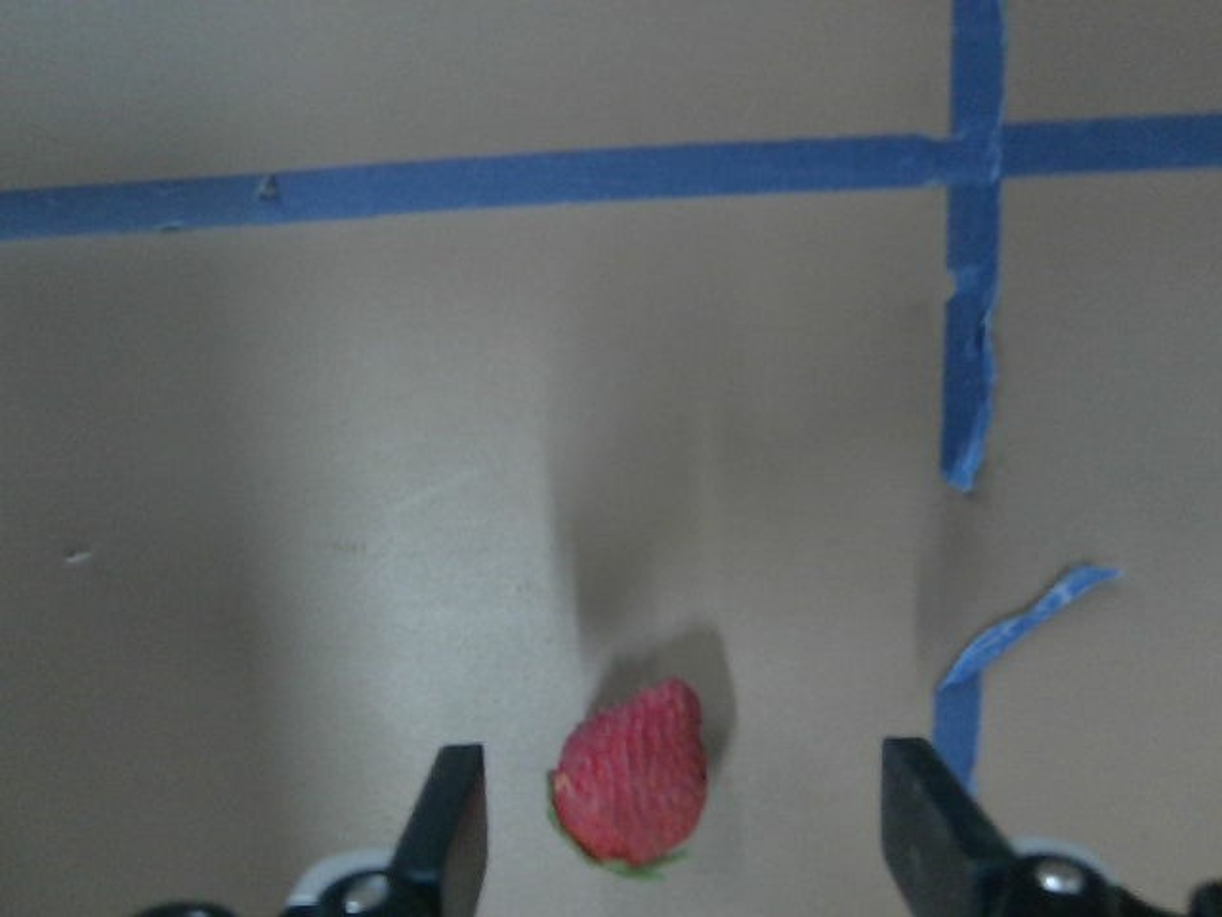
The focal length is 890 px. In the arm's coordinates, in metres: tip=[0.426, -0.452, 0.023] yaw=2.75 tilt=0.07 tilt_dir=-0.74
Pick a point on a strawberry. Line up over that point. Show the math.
Strawberry: pixel (631, 784)
Spot straight below the gripper: (681, 781)
Error right in the picture ≈ -0.009 m
Error up in the picture ≈ 0.000 m
Picture right, in the arm's axes = (cos(yaw), sin(yaw)) = (cos(2.75), sin(2.75)) = (-0.924, 0.382)
Picture up, in the arm's axes = (-sin(yaw), cos(yaw)) = (-0.382, -0.924)
Move = error right * picture right + error up * picture up = -0.009 * (-0.924, 0.382) + 0.000 * (-0.382, -0.924) = (0.008, -0.003) m
New position = tip + move = (0.426, -0.452) + (0.008, -0.003) = (0.434, -0.455) m
Distance to move = sqrt(0.008^2 + (-0.003)^2) = 0.009 m
Lined up before moving (within 0.02 m)? 0.009 < 0.02, so yes
